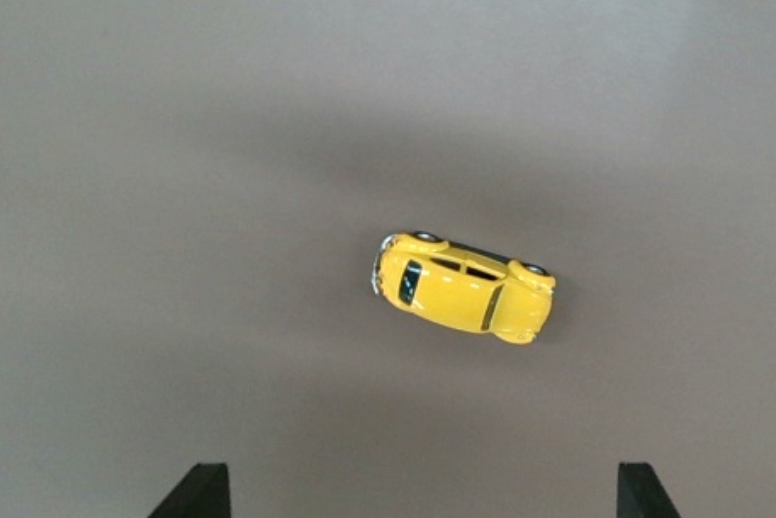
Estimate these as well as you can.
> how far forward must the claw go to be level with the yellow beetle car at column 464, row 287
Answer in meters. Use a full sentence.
The fingertips would draw even with the yellow beetle car at column 464, row 287 after a forward move of 0.209 m.
